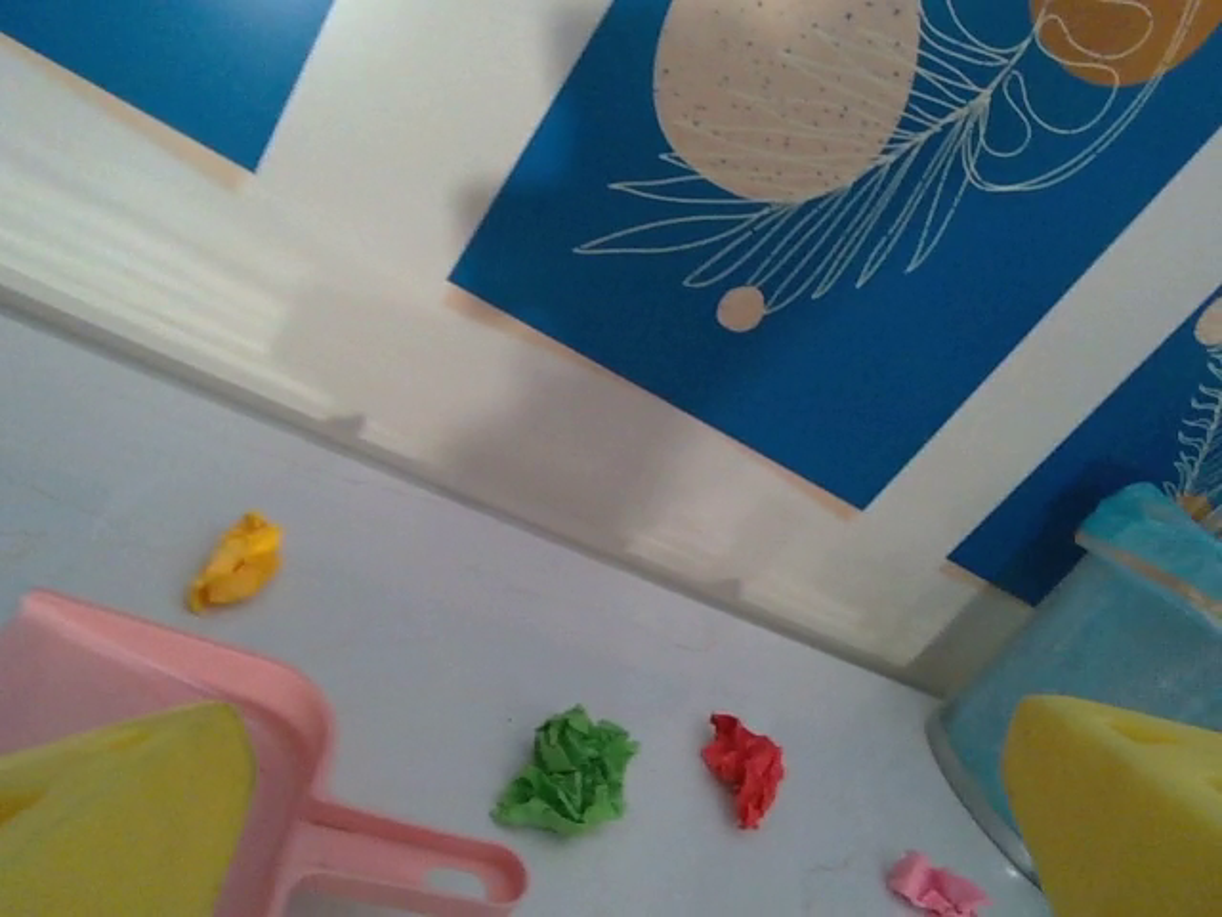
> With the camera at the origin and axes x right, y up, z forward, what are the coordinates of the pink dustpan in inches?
(-7.8, -3.1, 11.0)
